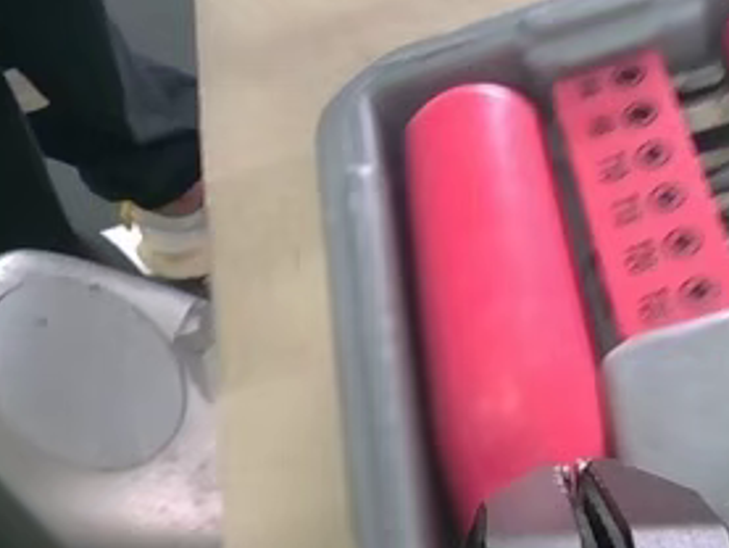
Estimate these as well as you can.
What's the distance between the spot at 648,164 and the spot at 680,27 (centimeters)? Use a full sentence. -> The distance separating the spot at 648,164 and the spot at 680,27 is roughly 2.6 cm.
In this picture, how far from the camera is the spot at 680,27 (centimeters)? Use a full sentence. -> Along the camera's viewing axis, the spot at 680,27 is 15.5 cm out.
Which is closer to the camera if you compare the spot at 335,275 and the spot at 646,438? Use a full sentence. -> Between the spot at 335,275 and the spot at 646,438, the lens is nearest to the spot at 646,438.
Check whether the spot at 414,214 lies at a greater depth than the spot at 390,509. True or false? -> True
